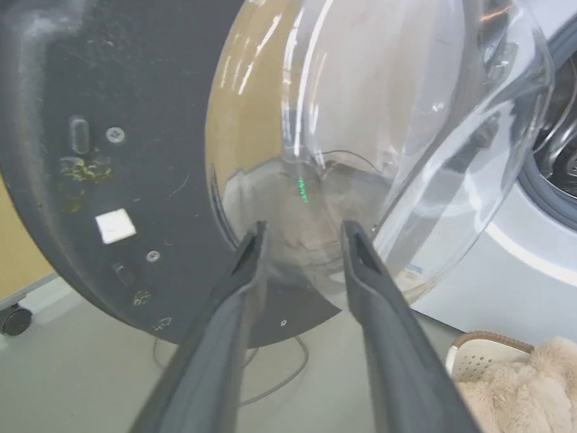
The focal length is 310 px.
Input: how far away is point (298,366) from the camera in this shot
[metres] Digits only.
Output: 0.606
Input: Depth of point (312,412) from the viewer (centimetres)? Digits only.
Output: 53.4
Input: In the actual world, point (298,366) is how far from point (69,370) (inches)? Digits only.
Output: 18.0
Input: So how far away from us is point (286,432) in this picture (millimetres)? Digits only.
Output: 510
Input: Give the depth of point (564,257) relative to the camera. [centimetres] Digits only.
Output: 44.4
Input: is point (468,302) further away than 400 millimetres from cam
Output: Yes
